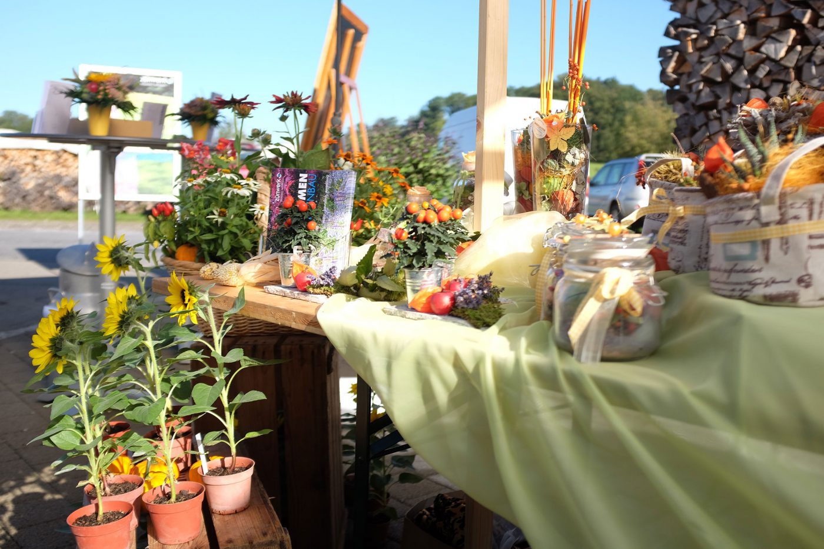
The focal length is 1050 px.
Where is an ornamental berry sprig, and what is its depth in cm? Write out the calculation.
Position in the image: (428, 234)
Edges: (396, 257), (461, 210)
Size in pixels = sqrt((461 - 396)^2 + (257 - 210)^2) = 80 px
Actual size ≈ 13.8 cm
Distance = focal length * actual size / size in pixels = 1050 * 13.8 / 80 = 181.1 cm
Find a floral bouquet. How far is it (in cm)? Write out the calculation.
Position in the image: (100, 92)
Edges: (63, 79), (137, 107)
Size in pixels = sqrt((137 - 63)^2 + (107 - 79)^2) = 79 px
Actual size ≈ 24.8 cm
Distance = focal length * actual size / size in pixels = 1050 * 24.8 / 79 = 329.6 cm
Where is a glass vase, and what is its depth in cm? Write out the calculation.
Position in the image: (561, 169)
Edges: (558, 212), (564, 123)
Size in pixels = sqrt((564 - 558)^2 + (212 - 123)^2) = 89 px
Actual size ≈ 17.0 cm
Distance = focal length * actual size / size in pixels = 1050 * 17.0 / 89 = 200.6 cm
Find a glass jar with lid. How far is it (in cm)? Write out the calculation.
Position in the image: (608, 301)
Edges: (607, 359), (611, 238)
Size in pixels = sqrt((611 - 607)^2 + (359 - 238)^2) = 121 px
Actual size ≈ 16.3 cm
Distance = focal length * actual size / size in pixels = 1050 * 16.3 / 121 = 141.4 cm
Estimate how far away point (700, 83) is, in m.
4.289
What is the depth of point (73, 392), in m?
1.739
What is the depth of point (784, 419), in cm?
130.0
